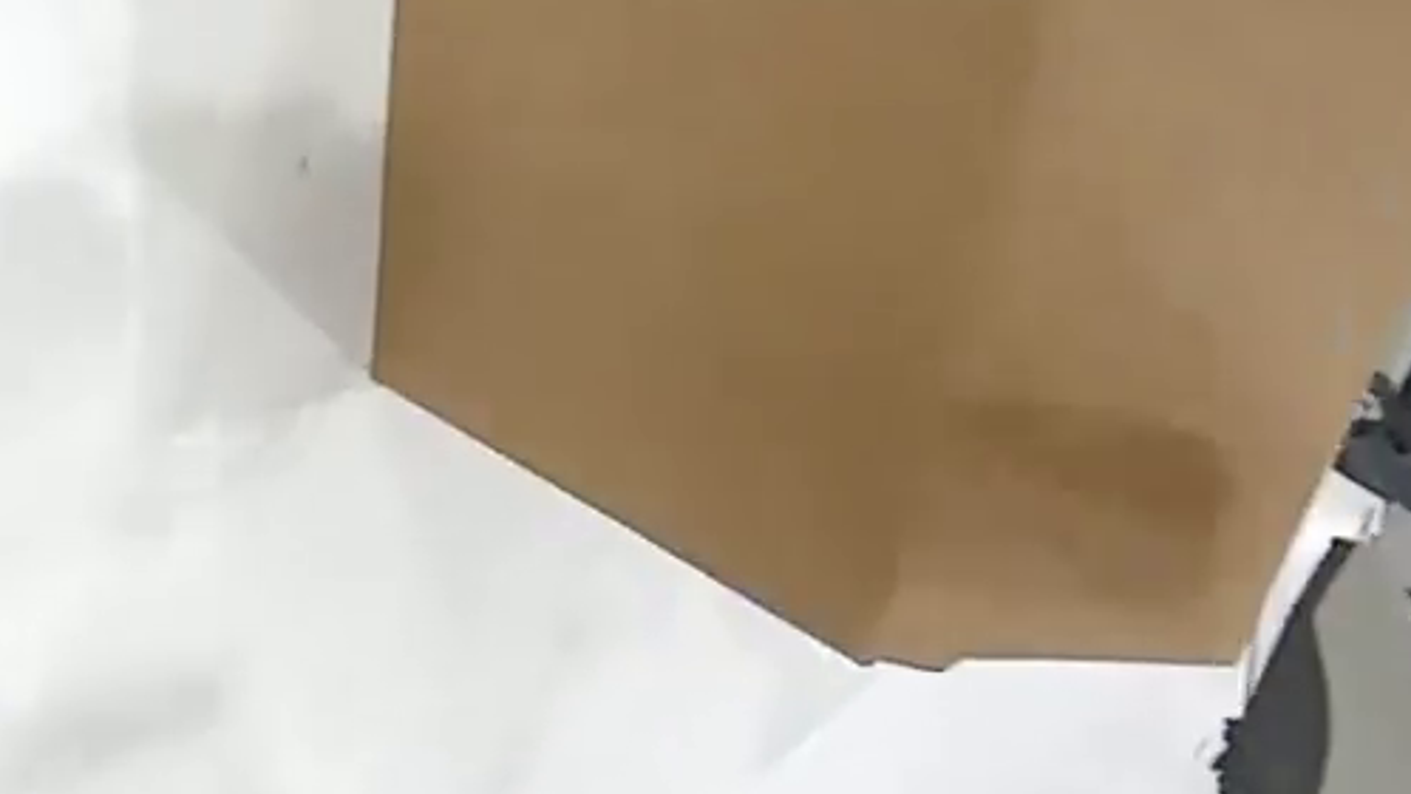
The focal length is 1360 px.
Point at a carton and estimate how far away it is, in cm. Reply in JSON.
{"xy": [831, 242], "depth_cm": 12.6}
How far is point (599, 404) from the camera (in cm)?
15.0
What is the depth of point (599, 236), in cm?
14.4
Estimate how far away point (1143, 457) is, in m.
0.132
